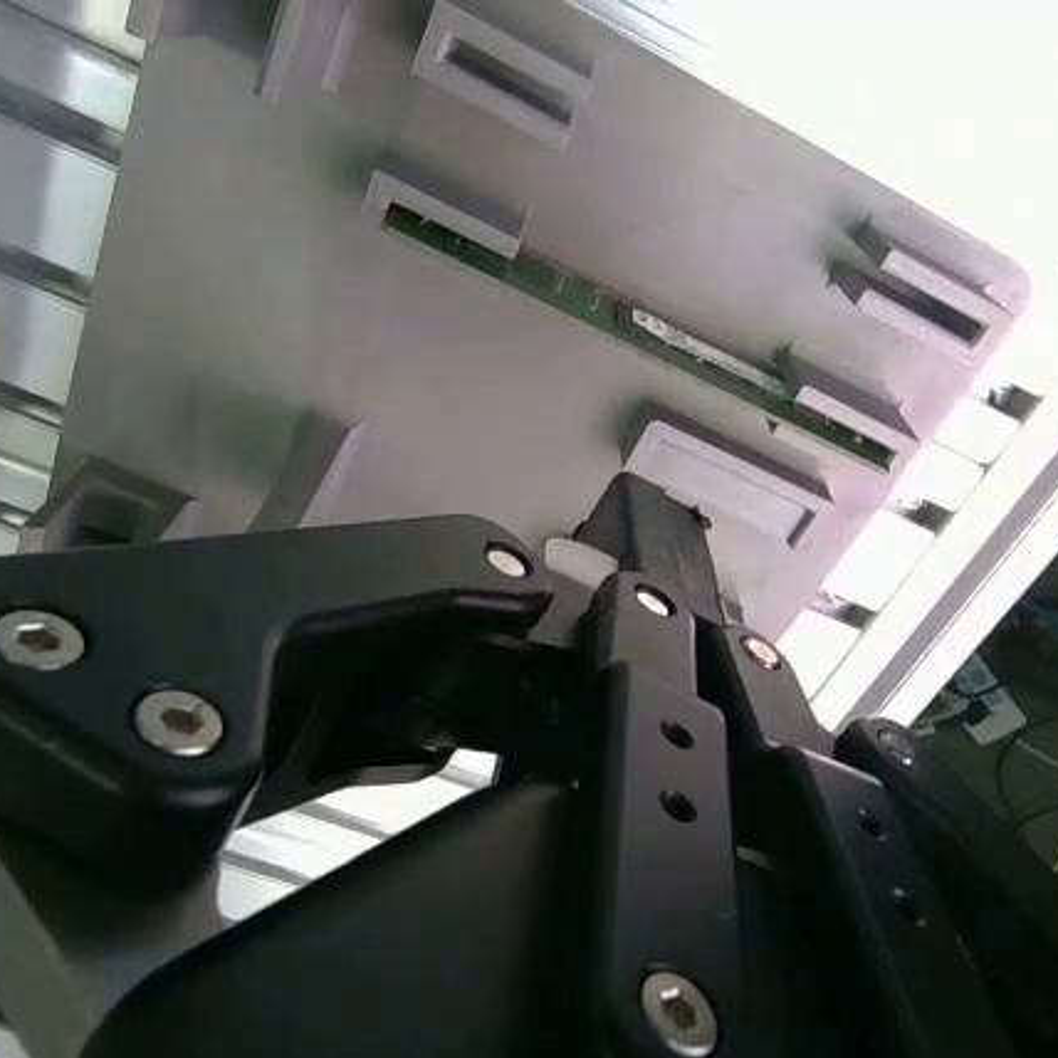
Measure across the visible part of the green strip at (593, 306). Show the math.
Physical span ~ 13.6 cm
Edges: (394, 208), (893, 454)
Apparent span = sqrt((893 - 394)**2 + (454 - 208)**2) = 556 px
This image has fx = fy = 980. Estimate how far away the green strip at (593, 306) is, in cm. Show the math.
Depth = focal length * physical span / apparent span = 980 * 13.6 / 556 = 24.0 cm
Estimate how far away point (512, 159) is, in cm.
23.2
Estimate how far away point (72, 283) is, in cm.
25.7
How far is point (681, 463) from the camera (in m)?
0.26
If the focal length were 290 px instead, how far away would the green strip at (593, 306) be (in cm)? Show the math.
Depth = focal length * physical span / apparent span = 290 * 13.6 / 556 = 7.1 cm
